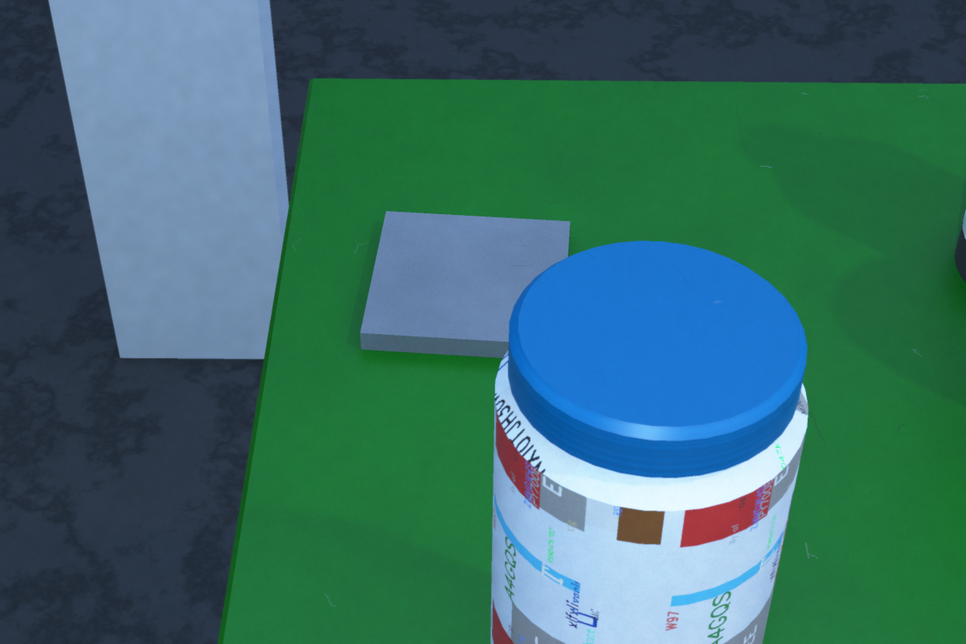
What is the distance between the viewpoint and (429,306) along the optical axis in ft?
1.842

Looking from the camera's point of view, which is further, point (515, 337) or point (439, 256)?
point (439, 256)

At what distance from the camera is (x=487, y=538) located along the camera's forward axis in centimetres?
48.9

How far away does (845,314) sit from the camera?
572 millimetres

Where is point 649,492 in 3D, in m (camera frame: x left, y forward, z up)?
(-0.035, 0.322, -0.036)

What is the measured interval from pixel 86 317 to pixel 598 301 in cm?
158.7

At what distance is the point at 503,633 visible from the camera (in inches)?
15.06

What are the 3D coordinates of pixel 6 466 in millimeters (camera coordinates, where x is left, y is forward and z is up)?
(513, 1664, -156)

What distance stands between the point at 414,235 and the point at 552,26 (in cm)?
182.6

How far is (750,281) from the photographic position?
34.7 cm

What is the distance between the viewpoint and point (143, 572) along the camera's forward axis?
1555 mm

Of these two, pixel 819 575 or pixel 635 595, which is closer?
pixel 635 595

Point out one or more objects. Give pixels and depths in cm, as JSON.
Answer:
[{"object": "jar", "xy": [644, 449], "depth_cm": 31.4}]

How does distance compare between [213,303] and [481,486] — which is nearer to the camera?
[481,486]

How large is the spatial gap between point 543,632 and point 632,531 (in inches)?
1.93

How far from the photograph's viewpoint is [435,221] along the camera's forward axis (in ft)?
1.967

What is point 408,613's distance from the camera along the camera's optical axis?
0.467 metres

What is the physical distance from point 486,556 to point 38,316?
1468 millimetres
